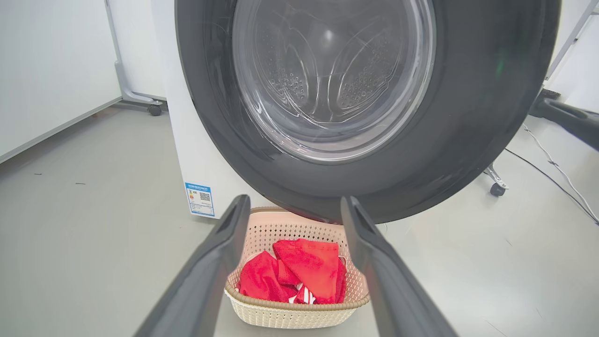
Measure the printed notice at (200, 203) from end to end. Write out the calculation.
Real size ≈ 8.0 cm
Edges: (197, 185), (202, 215)
Size in pixels = √((202 − 197)² + (215 − 185)²) = 30 px
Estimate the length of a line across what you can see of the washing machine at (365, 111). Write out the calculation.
Real size ≈ 54.9 cm
Edges: (169, 111), (527, 111)
Size in pixels = 527 − 169 = 358 px
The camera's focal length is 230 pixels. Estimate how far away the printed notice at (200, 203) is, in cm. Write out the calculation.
Depth = focal length × real size / size in pixels = 230 × 8.0 / 30 = 61.3 cm
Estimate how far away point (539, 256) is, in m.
0.657
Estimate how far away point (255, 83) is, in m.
0.416
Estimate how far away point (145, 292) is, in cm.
41.7
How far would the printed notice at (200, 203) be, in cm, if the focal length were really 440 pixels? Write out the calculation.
Depth = focal length × real size / size in pixels = 440 × 8.0 / 30 = 117.3 cm
